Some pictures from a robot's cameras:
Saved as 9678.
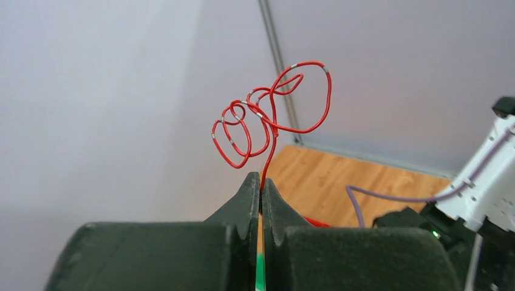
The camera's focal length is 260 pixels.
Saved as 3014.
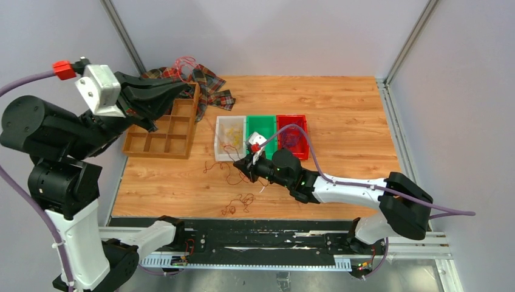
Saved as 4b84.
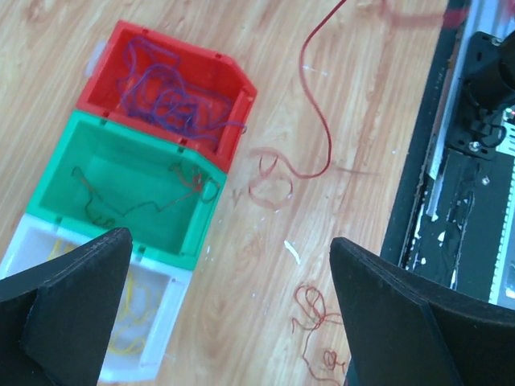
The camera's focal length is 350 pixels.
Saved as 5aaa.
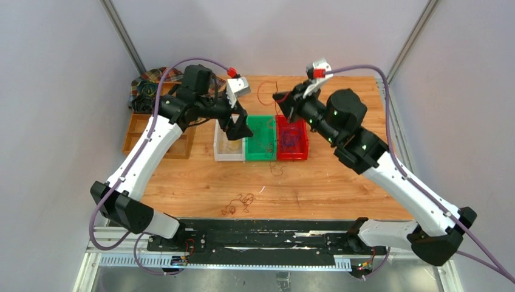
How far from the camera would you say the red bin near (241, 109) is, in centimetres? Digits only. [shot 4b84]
43.1
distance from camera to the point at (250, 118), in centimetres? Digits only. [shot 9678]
103.1
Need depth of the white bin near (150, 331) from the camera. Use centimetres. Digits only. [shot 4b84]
36.1
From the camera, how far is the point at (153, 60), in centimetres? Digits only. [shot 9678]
70.3
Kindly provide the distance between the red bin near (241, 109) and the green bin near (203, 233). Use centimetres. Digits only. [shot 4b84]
16.0
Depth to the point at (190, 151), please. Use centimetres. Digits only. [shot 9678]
84.8
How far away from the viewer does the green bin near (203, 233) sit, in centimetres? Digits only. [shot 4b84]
39.9
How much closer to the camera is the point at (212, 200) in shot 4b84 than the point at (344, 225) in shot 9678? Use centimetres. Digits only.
39.7
